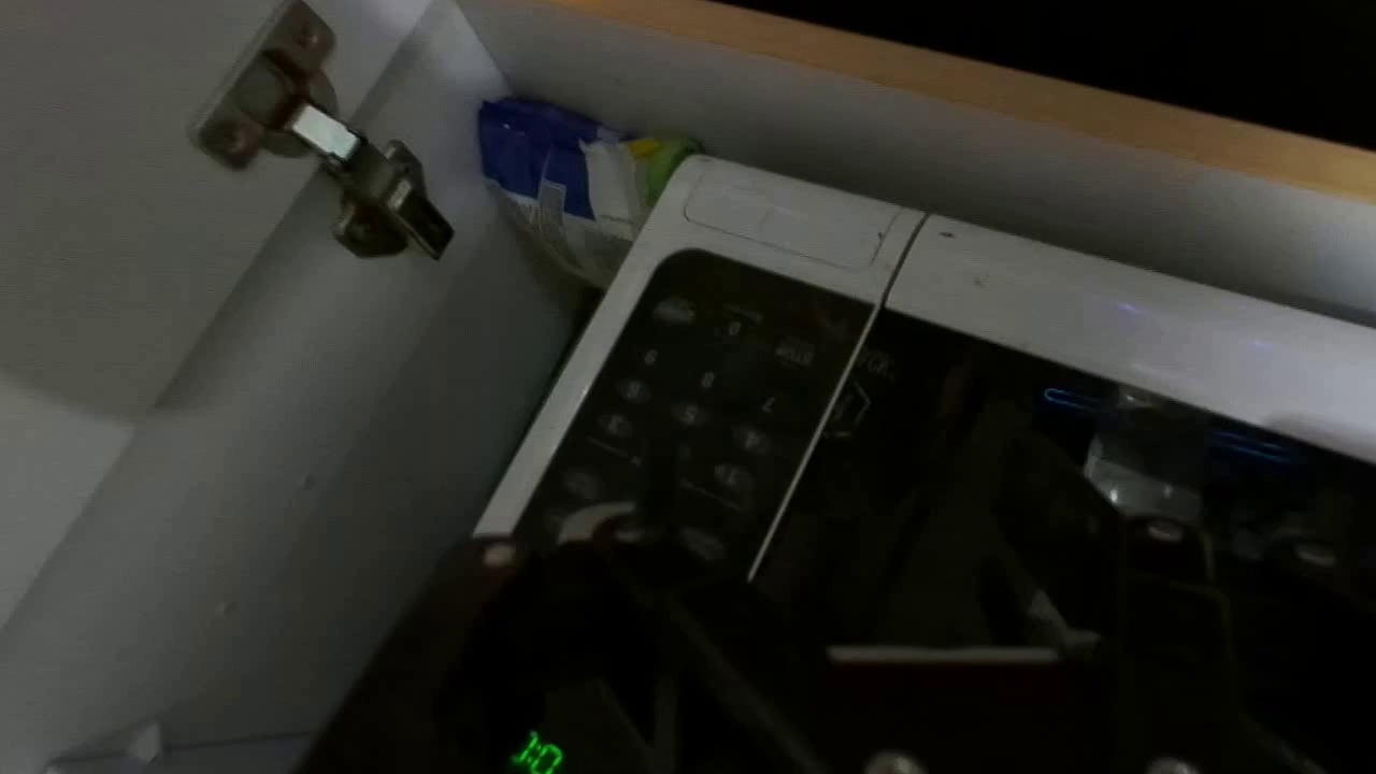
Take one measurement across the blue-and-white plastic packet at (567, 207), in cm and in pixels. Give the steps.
Real size ≈ 7.3 cm
Endpoints: (554, 261), (591, 119)
Size in pixels = sqrt((591 - 554)^2 + (261 - 119)^2) = 147 px
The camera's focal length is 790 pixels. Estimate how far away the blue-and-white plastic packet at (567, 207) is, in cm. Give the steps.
Distance = focal length * real size / size in pixels = 790 * 7.3 / 147 = 39.2 cm
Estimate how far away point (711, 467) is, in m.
0.26
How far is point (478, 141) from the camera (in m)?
0.37
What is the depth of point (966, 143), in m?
0.26
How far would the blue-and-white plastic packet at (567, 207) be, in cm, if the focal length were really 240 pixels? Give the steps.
Distance = focal length * real size / size in pixels = 240 * 7.3 / 147 = 11.9 cm
